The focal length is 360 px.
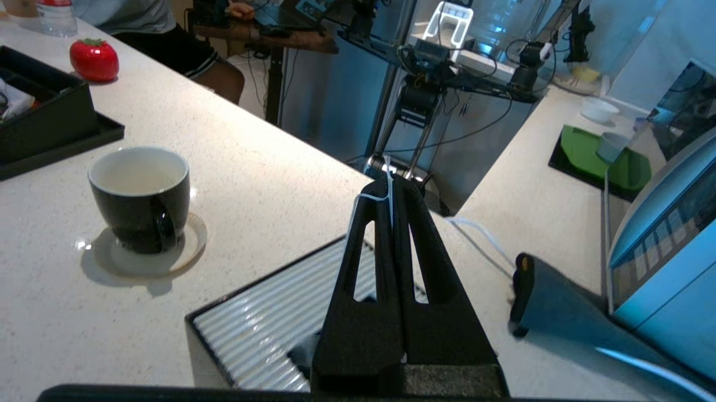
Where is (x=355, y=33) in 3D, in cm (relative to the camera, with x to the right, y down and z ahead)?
(-2.3, -64.9, 138.2)

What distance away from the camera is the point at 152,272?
0.39 m

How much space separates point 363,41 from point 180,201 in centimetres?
118.3

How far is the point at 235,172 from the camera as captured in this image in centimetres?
55.7

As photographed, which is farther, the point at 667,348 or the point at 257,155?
the point at 257,155

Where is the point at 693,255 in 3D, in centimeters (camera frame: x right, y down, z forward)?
(29.4, 4.8, 31.9)

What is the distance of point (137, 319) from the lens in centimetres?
34.4

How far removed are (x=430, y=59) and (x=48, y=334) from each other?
1.18 metres

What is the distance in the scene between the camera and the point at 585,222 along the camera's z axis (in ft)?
1.89

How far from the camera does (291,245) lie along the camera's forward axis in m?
0.47

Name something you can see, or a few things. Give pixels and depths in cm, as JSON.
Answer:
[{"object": "pale coaster", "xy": [153, 265], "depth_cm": 39.5}]

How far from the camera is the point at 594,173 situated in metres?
0.69

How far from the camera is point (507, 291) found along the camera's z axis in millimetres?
469

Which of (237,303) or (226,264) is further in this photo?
(226,264)

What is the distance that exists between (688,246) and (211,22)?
142.4 cm

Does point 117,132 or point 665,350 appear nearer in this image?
point 665,350

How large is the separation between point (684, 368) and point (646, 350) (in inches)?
1.62

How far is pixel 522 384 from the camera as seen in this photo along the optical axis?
374 millimetres
